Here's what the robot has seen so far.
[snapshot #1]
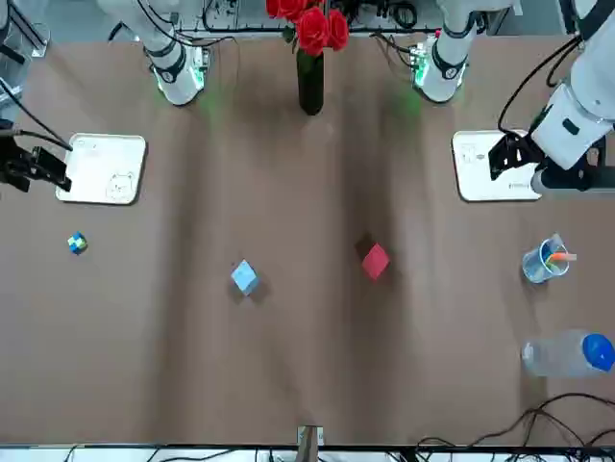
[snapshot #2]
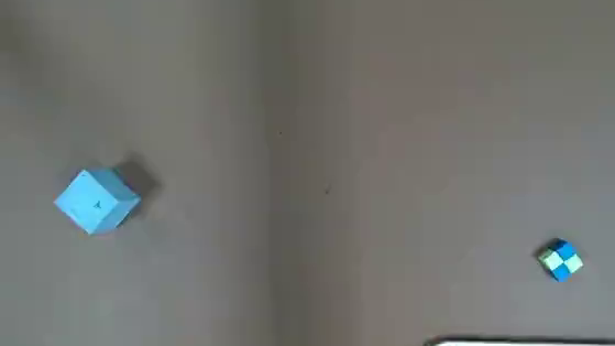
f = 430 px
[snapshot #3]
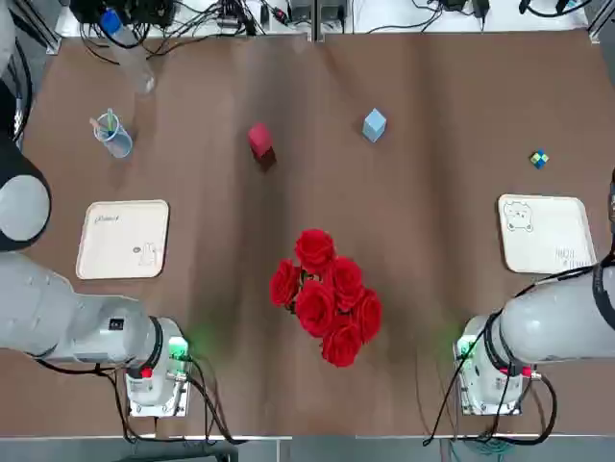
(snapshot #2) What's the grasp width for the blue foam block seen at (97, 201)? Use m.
0.084 meters
